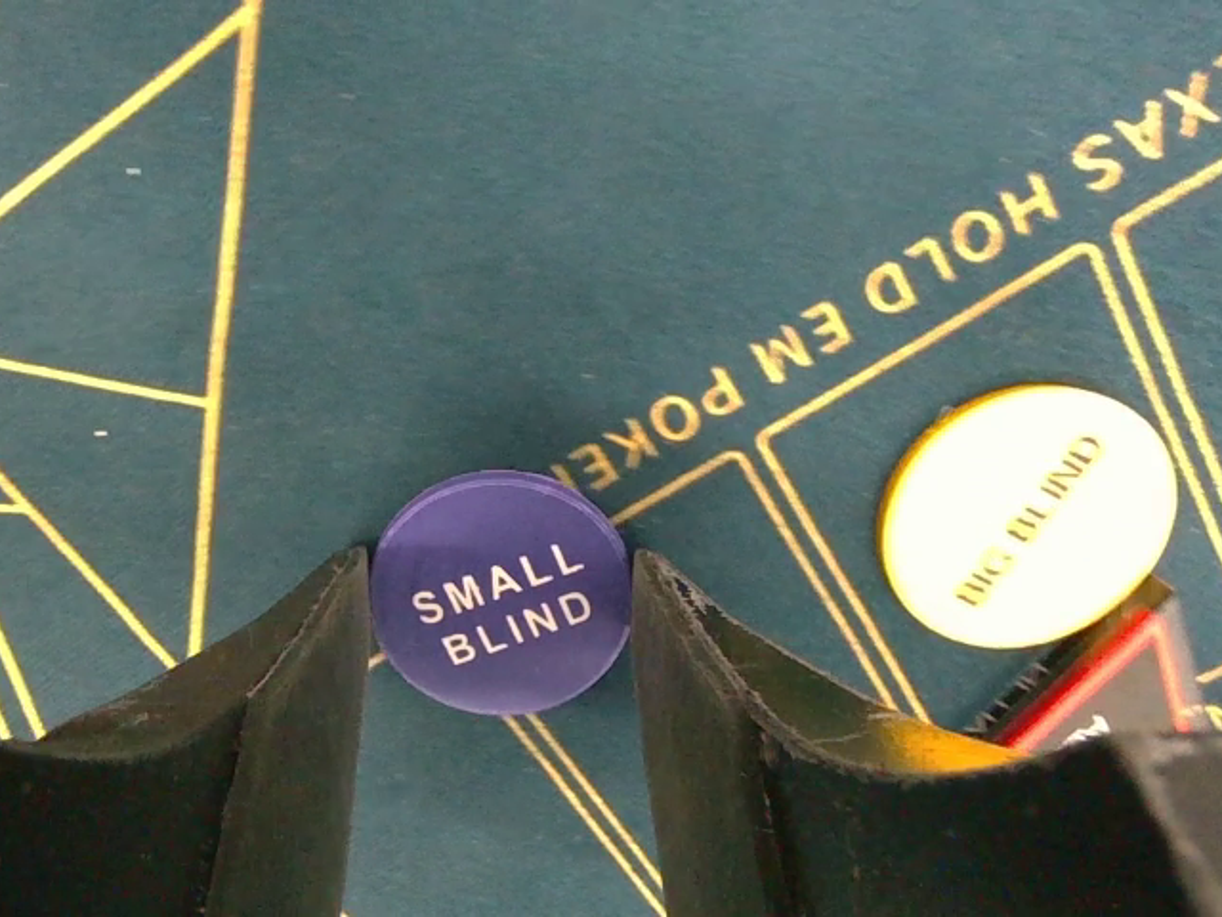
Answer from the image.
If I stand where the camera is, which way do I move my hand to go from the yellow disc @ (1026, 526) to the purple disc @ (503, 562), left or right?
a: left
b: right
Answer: a
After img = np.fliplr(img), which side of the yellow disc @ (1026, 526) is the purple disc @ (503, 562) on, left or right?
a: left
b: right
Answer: b
